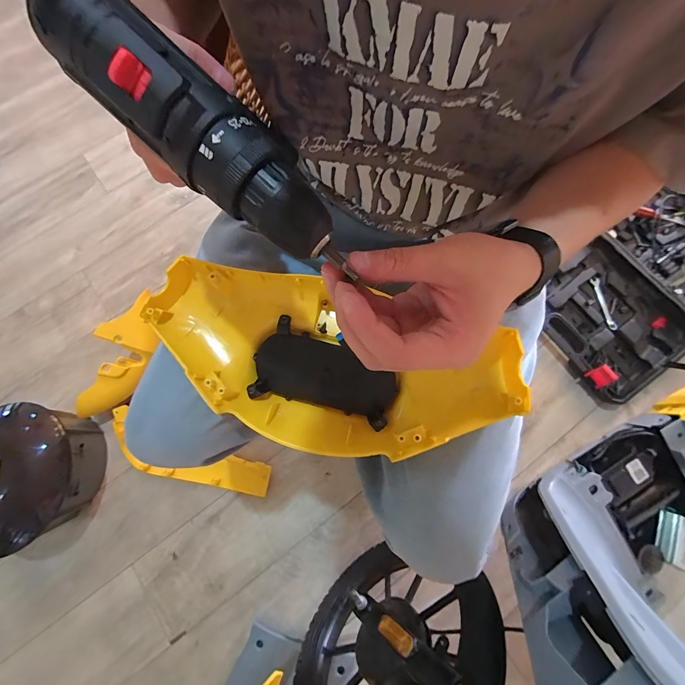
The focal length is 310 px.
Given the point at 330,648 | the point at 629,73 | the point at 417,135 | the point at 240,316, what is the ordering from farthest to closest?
the point at 330,648 → the point at 240,316 → the point at 417,135 → the point at 629,73

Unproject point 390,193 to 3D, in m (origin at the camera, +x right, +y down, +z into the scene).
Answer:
(0.051, -0.160, 0.333)

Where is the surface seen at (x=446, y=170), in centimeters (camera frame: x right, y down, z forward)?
(10.2, -16.9, 30.5)

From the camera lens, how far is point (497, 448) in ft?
0.997

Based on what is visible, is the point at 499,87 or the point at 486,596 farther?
the point at 486,596

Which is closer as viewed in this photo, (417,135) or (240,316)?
(417,135)

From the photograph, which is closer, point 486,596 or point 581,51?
point 581,51

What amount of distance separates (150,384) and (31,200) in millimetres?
1179

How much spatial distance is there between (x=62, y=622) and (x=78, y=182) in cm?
124.2

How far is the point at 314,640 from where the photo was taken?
0.586 m

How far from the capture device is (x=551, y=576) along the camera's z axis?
352mm

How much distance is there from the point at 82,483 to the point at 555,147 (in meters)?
1.009

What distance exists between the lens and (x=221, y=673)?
0.670m

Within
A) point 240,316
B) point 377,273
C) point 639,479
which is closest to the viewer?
point 377,273

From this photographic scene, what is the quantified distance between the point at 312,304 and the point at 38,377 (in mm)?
975

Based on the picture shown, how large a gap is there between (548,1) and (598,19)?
0.033m

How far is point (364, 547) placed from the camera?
70.0 cm

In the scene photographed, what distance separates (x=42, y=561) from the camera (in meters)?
0.726

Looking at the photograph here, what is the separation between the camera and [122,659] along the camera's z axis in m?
0.682

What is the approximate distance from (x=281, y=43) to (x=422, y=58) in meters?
0.114

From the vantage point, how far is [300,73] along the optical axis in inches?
10.30

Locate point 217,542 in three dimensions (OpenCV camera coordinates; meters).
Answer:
(-0.297, 0.474, 0.733)

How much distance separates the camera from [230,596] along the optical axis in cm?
70.5
